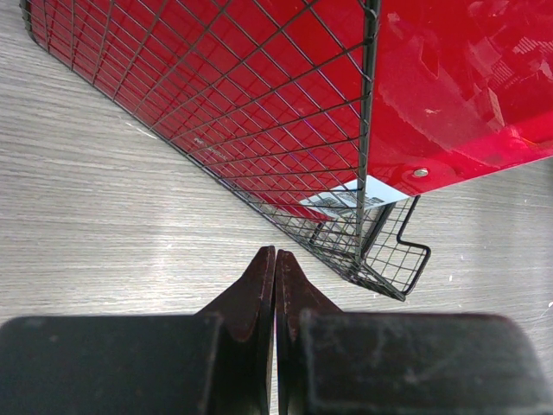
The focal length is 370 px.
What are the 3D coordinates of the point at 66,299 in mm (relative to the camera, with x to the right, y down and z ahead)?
(-134, 59, 237)

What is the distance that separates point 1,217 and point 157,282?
0.102 m

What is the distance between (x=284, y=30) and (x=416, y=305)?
0.347 meters

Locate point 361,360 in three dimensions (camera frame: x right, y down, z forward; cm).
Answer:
(0.7, 1.2, 2.8)

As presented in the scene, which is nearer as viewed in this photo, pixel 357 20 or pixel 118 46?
pixel 357 20

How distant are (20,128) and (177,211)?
10.7 cm

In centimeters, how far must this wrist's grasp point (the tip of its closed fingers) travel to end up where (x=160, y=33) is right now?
9.9

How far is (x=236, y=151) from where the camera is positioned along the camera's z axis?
0.221m

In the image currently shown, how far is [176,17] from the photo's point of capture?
13.7 cm

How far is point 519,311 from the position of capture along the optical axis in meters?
0.485

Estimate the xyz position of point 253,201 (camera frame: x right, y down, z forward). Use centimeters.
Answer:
(-1.8, -0.5, 29.5)

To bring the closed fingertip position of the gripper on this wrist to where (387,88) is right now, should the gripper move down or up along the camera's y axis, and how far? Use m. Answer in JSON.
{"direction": "up", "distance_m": 0.069}

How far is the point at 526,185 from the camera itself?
1.594 ft

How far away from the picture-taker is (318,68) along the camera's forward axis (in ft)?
0.406

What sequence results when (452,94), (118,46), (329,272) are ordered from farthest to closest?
1. (329,272)
2. (118,46)
3. (452,94)

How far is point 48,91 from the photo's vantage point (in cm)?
23.0

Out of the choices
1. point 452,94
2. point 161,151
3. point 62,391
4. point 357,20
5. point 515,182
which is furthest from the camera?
point 515,182

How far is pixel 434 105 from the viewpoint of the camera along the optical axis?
159 millimetres

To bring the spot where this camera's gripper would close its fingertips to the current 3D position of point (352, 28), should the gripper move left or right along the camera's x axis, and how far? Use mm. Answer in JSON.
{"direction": "right", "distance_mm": 24}

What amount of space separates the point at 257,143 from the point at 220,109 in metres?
0.028

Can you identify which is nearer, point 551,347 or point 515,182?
point 515,182

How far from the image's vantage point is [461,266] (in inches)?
16.72

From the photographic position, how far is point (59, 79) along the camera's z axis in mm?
233

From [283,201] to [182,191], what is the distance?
0.074 metres

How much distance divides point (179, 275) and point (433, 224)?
27.4cm

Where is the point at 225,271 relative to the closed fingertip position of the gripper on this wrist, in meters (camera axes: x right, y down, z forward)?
(-0.038, 0.030, 0.139)

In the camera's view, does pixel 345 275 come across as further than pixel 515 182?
No
